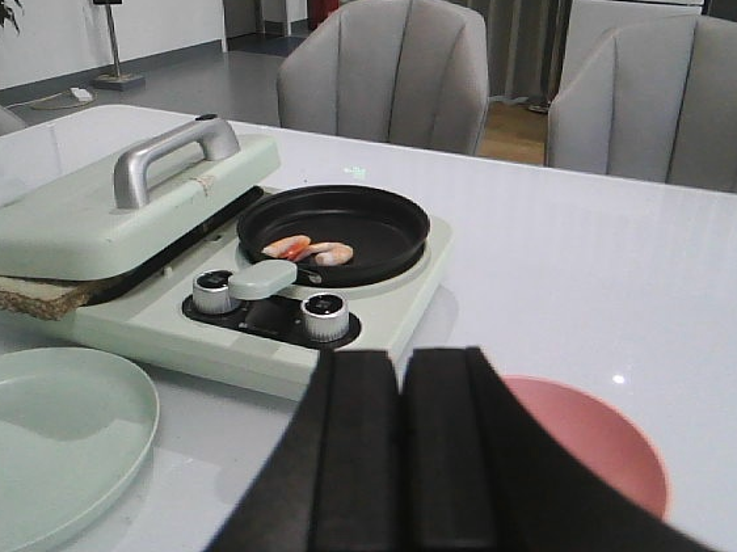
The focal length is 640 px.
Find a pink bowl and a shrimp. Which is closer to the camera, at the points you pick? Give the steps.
Pink bowl: at (589, 428), depth ≈ 39.2 cm
Shrimp: at (291, 247), depth ≈ 51.7 cm
Compare the depths: 39.2 < 51.7
Answer: pink bowl
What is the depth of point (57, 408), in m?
0.44
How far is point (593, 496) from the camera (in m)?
0.07
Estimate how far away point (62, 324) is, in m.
0.47
